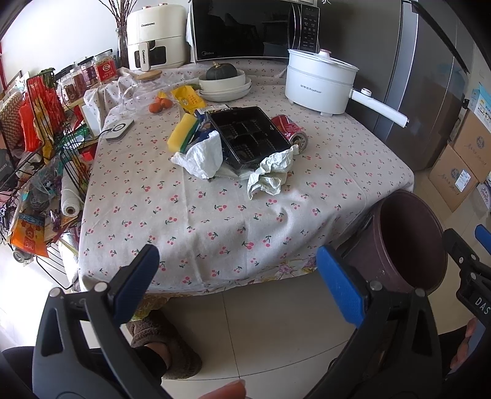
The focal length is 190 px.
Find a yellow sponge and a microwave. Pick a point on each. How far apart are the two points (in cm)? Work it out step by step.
Yellow sponge: at (184, 130), depth ≈ 28.2 cm
Microwave: at (256, 33), depth ≈ 46.6 cm
Difference in the image plane ≈ 46.3 cm
Depth difference = 46.6 - 28.2 = 18.4 cm
Distance = √(difference in the image plane² + depth difference²) = √(46.3² + 18.4²) = 49.8 cm
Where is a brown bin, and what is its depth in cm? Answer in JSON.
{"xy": [389, 240], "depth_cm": 42.2}
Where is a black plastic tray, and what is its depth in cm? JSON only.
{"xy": [249, 136], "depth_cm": 31.0}
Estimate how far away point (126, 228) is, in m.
0.251
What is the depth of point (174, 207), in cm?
27.9
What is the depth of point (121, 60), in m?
0.567
